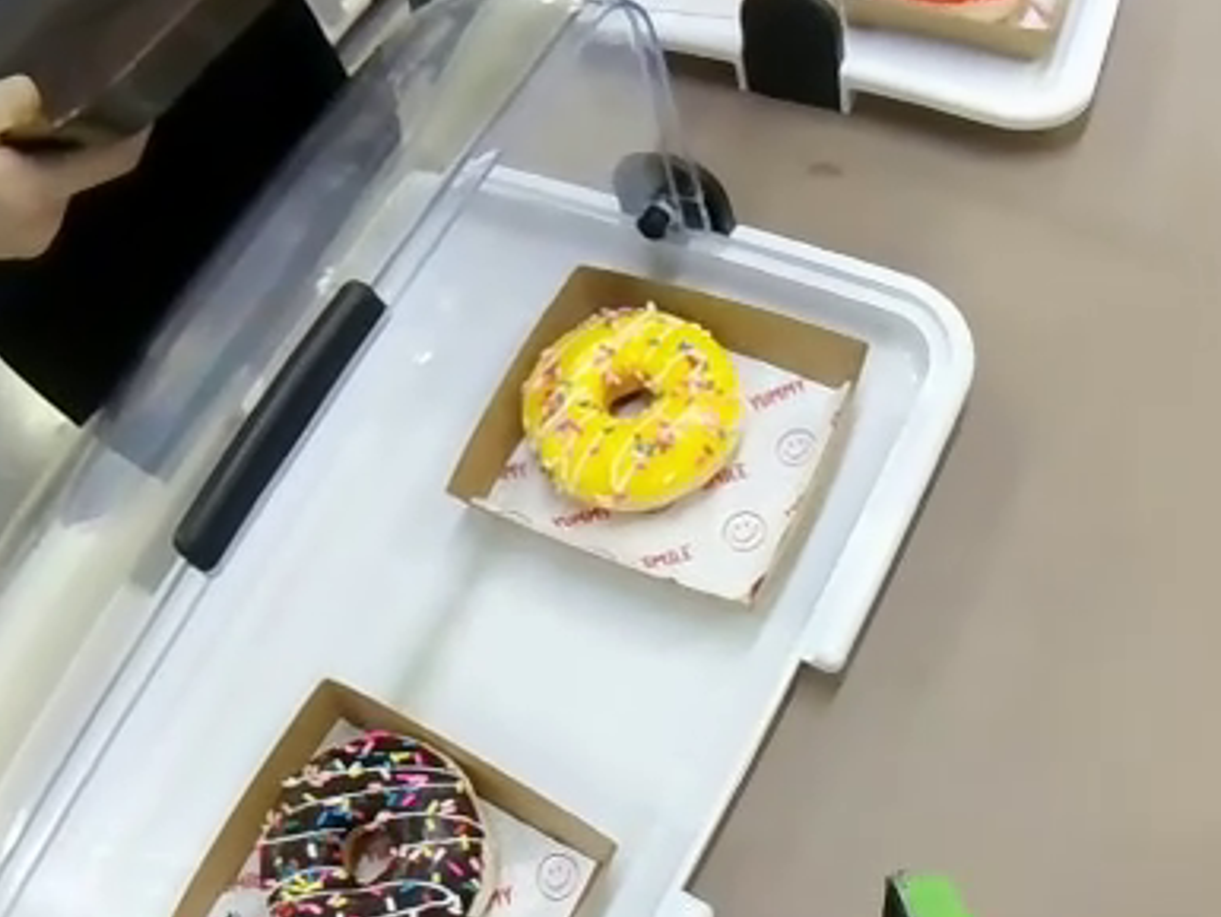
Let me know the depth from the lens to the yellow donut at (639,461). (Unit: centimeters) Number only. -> 46.1
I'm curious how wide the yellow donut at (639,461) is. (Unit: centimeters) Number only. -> 9.1
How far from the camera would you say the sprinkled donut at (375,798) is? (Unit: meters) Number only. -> 0.423
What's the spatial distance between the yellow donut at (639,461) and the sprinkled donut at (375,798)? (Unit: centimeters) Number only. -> 16.9
